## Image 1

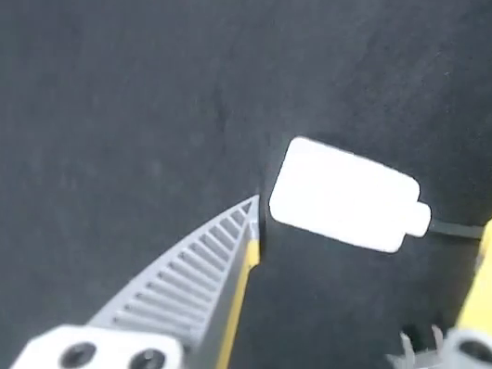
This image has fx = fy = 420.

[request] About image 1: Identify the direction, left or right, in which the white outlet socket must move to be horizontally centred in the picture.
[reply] left
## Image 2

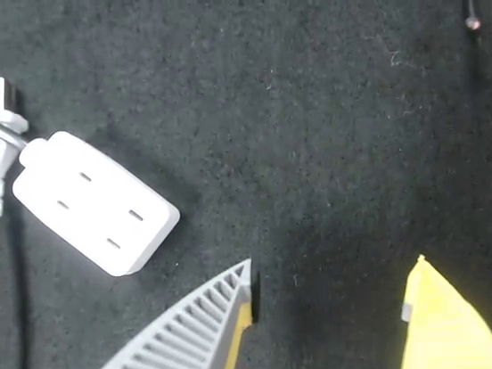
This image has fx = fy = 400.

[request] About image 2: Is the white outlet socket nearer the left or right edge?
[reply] left
